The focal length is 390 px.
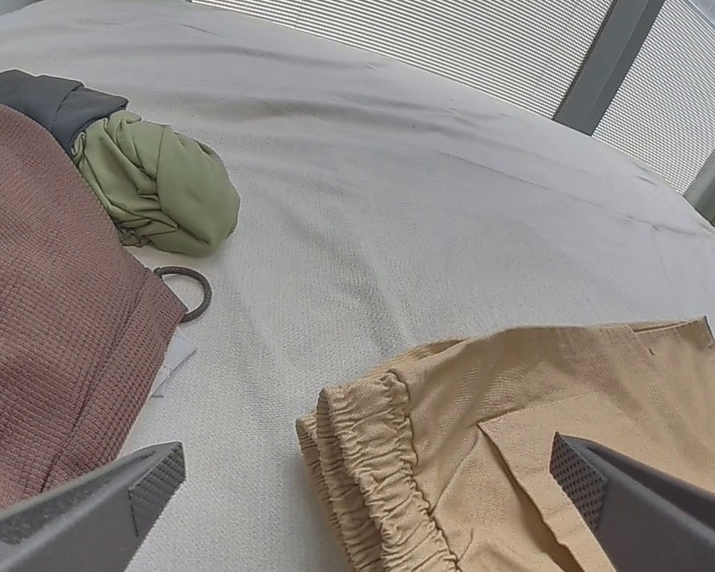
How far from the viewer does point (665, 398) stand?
26.1cm

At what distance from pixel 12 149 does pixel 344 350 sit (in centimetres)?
22.7

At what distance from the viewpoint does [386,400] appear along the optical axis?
146 millimetres

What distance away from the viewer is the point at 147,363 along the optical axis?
6.54 inches

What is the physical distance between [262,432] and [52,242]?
134mm

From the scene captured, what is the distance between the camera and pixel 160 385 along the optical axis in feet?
0.587

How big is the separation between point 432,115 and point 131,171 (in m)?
0.542

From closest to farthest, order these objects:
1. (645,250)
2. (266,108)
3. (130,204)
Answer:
(130,204), (266,108), (645,250)

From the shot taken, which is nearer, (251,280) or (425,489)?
(425,489)

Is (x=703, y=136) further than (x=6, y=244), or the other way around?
(x=703, y=136)

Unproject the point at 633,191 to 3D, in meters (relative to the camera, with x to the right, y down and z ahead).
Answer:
(0.660, -0.215, 0.804)

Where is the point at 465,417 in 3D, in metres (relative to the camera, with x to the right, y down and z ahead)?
(0.049, 0.061, 0.175)

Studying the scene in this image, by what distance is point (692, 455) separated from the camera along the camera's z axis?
8.86 inches

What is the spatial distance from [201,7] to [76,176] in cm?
89.7

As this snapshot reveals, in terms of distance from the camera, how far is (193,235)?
0.237 metres

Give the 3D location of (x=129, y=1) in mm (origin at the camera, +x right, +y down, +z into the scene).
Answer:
(-501, -608, 650)

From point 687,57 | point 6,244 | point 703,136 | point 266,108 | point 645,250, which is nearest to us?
point 6,244

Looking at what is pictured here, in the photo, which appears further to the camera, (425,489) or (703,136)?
(703,136)

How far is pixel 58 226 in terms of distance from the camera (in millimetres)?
165

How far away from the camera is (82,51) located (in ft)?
1.289

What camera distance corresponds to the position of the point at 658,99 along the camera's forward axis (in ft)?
3.786

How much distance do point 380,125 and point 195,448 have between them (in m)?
0.452

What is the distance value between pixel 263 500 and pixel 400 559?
6.8cm
